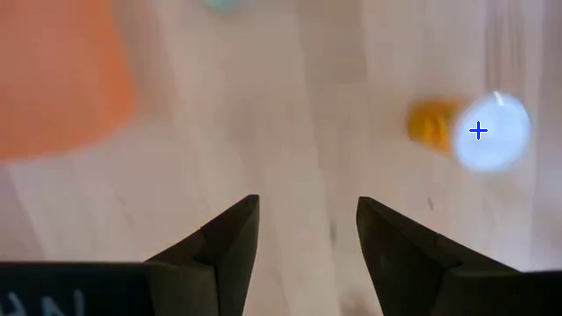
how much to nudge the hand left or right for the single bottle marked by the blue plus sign right 105 millimetres
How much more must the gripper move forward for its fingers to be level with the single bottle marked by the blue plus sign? 68 millimetres
